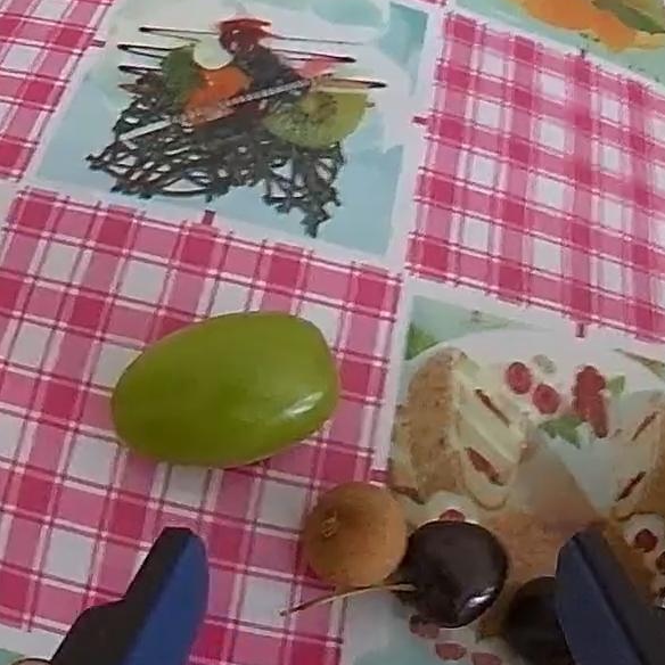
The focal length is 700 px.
[request] Find the depth of the green fruit at 234,388.
Options: 236 mm | 161 mm
[reply] 161 mm
[request] Find the depth of the small kiwi at 353,538.
Options: 164 mm | 609 mm | 316 mm
[reply] 164 mm
[request] Find the depth of the dark plum at 454,568.
Options: 169 mm | 511 mm | 294 mm | 97 mm
[reply] 169 mm
[request] Edge to edge, how wide is the green fruit at 234,388?
Options: 74 mm | 35 mm
[reply] 35 mm
